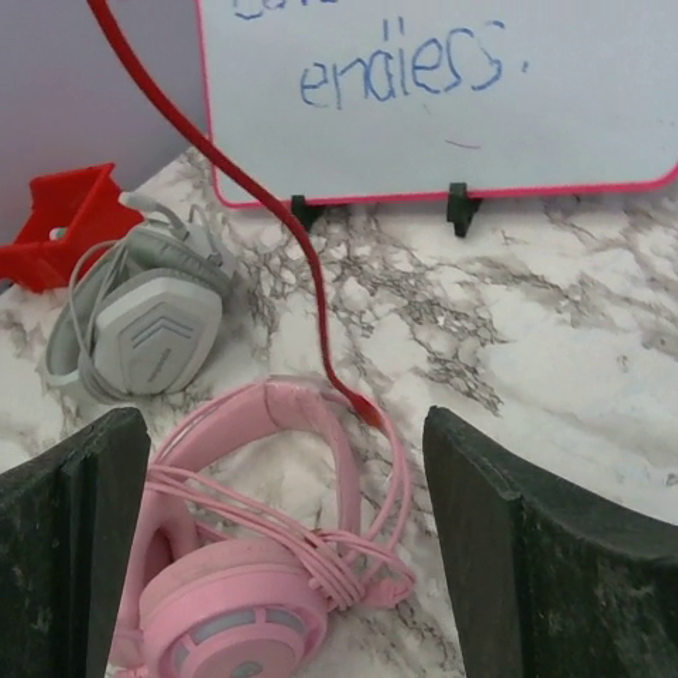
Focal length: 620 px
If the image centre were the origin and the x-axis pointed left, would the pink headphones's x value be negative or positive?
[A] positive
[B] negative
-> A
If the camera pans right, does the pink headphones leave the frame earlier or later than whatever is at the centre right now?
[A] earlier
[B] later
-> A
